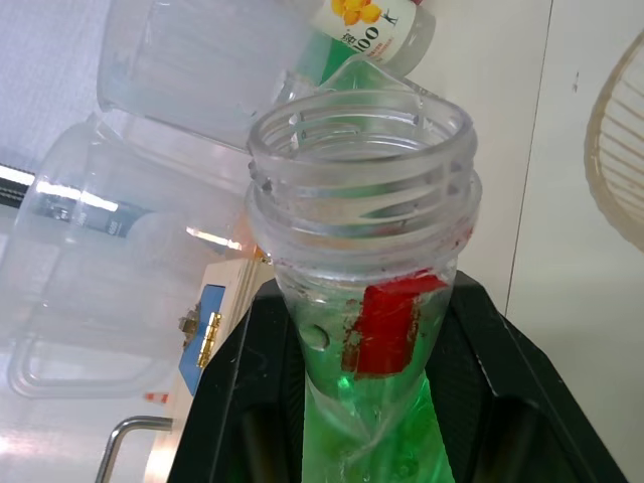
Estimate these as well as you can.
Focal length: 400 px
checking depth order, the surface at (x=358, y=45) or the surface at (x=447, y=442) nearer the camera?
=> the surface at (x=447, y=442)
Compute the norm of the vector from the surface at (x=358, y=45) to the surface at (x=178, y=220).
=> 219 millimeters
How much farther into the scene does the surface at (x=207, y=331) lie than the surface at (x=415, y=317)?
=> 152 millimeters
Estimate the distance from the camera to the surface at (x=453, y=20).
=> 358 millimeters
